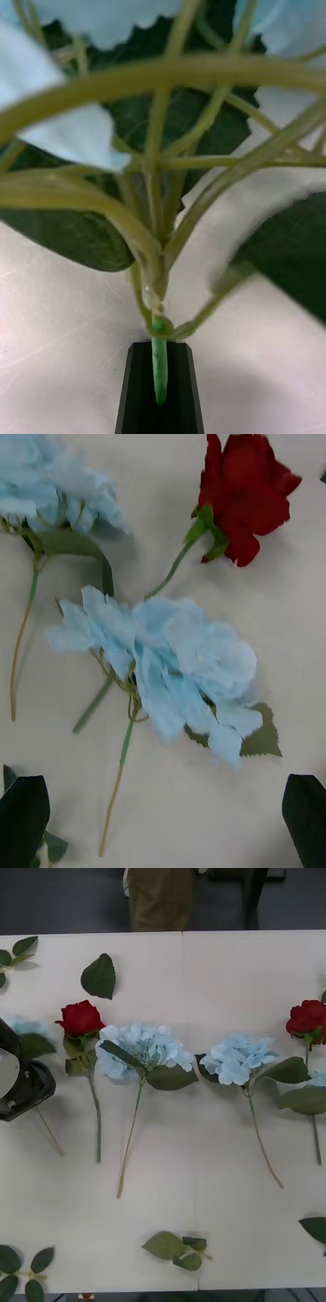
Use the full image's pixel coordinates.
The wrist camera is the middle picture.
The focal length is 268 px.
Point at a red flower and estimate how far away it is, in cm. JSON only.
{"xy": [248, 495], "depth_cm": 18.9}
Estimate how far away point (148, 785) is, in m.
0.276
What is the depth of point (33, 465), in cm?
19.8
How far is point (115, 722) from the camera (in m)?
0.284
